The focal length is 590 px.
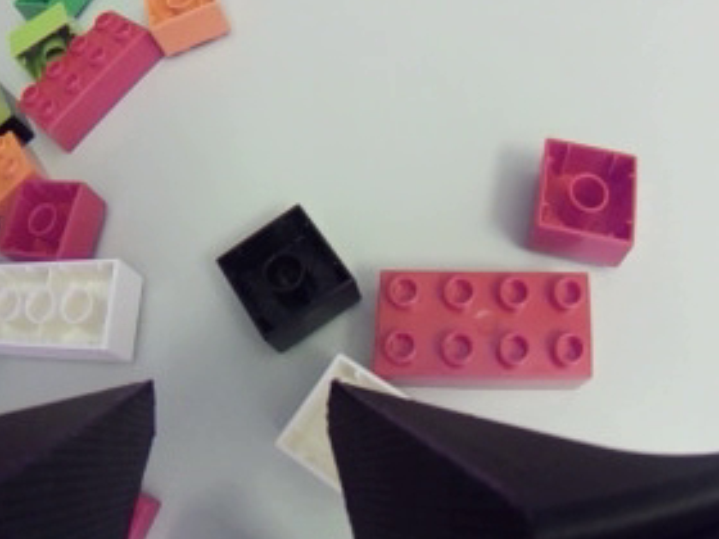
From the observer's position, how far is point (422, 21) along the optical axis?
227mm

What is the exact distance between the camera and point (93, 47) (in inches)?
8.84

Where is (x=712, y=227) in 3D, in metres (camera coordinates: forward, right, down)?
(0.181, 0.128, -0.013)

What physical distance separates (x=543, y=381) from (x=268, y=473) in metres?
0.087

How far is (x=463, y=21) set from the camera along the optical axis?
225mm

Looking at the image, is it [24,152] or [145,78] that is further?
[145,78]

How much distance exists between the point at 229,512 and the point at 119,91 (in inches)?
7.08

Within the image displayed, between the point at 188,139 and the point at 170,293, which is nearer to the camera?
the point at 170,293

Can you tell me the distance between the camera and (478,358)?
6.30 inches

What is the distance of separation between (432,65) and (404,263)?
0.272 ft

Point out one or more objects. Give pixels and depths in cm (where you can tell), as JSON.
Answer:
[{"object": "white brick", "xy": [314, 419]}, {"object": "black brick", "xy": [291, 273], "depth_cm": 18.0}]

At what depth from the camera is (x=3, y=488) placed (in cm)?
5.2

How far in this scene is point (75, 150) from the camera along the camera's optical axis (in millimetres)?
229

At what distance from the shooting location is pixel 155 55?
0.237 metres

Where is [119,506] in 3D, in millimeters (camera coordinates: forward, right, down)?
(99, -44, 46)

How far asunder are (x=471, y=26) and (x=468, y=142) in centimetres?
5.7

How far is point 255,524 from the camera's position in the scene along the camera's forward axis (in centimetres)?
16.7

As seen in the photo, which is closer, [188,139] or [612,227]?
[612,227]
